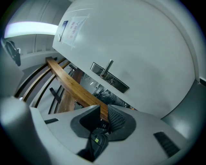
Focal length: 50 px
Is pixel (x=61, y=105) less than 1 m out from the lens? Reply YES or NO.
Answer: YES.
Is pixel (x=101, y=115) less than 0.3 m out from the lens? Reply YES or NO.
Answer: NO.
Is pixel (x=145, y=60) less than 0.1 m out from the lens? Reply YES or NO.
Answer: NO.
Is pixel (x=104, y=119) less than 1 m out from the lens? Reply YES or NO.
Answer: YES.
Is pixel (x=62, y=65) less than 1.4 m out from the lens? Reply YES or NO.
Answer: YES.
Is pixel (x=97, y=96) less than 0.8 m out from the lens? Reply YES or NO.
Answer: NO.
